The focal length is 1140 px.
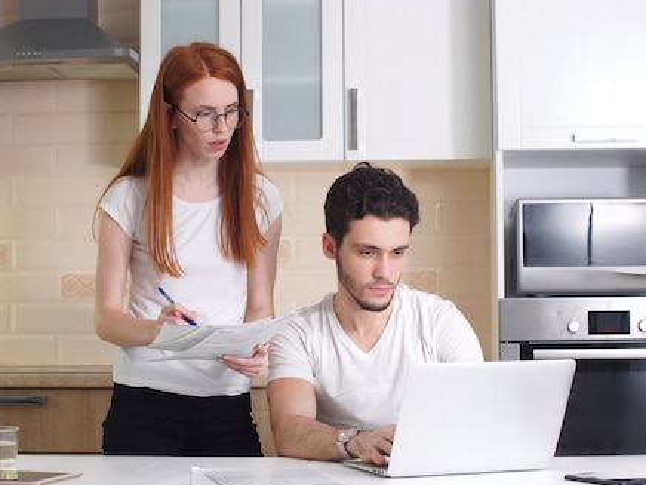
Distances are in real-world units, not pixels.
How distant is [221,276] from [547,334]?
1.18 meters

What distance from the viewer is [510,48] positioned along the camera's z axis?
3331 millimetres

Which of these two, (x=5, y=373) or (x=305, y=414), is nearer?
(x=305, y=414)

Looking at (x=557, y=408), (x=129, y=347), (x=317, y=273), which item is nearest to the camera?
(x=557, y=408)

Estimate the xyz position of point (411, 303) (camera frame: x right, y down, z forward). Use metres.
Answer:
(0.18, 0.12, 2.33)

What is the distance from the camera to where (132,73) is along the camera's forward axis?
12.1ft

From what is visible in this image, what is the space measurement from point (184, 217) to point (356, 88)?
1.20 metres

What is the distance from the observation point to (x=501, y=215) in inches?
133

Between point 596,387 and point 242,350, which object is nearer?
point 242,350

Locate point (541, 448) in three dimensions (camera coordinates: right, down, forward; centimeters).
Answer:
(37, 35, 192)

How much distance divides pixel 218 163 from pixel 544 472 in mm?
987

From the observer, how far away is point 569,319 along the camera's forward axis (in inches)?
127

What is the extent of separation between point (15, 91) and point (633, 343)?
220 cm

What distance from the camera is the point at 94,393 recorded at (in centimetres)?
330

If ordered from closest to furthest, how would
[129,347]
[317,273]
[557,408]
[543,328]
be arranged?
1. [557,408]
2. [129,347]
3. [543,328]
4. [317,273]

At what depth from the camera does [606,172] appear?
3.72 m

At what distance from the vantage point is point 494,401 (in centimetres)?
184

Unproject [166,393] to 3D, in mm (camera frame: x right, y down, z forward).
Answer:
(-325, 314, 2368)

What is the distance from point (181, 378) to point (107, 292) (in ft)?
0.77

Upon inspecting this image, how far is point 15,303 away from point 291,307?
93cm

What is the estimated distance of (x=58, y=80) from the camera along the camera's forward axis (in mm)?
3867

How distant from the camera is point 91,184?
3846mm
